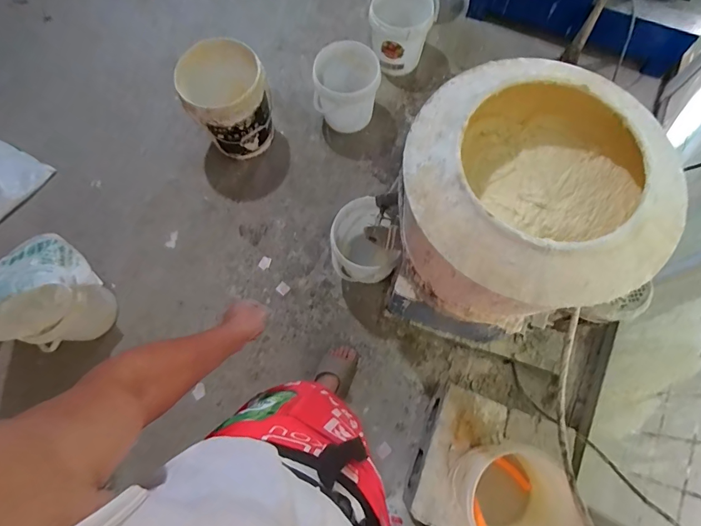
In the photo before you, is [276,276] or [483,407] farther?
[276,276]

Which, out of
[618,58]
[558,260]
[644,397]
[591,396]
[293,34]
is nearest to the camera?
[558,260]

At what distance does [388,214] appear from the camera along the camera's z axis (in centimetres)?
119.3

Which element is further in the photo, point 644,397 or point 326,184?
point 326,184

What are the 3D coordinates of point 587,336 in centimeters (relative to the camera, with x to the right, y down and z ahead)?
(87.7, 27.1, 146.7)

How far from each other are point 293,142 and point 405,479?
1.387m

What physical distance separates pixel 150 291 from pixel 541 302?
4.871 ft

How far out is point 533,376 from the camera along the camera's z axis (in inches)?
55.57

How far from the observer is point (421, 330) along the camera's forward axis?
1446 mm

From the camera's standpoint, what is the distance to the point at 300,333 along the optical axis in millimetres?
1483

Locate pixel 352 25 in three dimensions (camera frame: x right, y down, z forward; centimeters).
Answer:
(0.8, -122.1, 200.9)

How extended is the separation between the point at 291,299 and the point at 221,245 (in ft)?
1.218

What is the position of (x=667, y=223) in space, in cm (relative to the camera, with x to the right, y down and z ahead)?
(51.4, -6.4, 64.3)

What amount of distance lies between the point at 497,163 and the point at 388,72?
1.251 meters

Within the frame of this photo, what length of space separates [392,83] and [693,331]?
1.451 m

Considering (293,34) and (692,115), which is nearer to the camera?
(692,115)

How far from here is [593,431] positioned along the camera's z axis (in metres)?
1.273

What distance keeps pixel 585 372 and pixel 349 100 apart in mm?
1346

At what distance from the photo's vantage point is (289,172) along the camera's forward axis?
1686 mm

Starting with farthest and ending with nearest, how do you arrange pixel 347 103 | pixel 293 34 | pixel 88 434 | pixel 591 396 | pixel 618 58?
1. pixel 293 34
2. pixel 618 58
3. pixel 347 103
4. pixel 591 396
5. pixel 88 434

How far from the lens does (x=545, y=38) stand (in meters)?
1.799

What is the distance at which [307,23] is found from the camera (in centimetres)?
202.7

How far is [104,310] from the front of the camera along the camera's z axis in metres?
1.361
